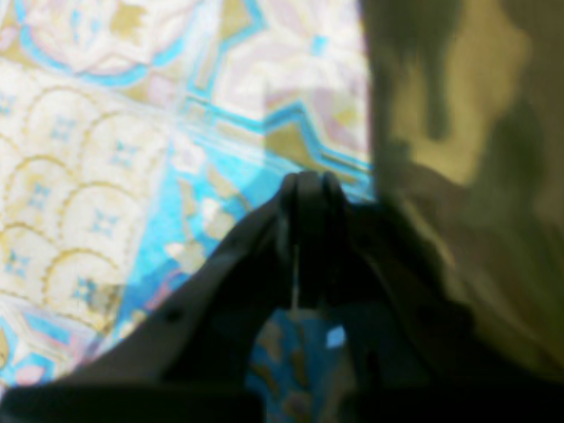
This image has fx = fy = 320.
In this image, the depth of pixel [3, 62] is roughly 12.3 cm.
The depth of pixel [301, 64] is 10.7 cm.
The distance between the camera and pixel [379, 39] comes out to 10.3 cm.
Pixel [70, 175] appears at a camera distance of 12.3 cm.
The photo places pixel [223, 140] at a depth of 11.3 cm.
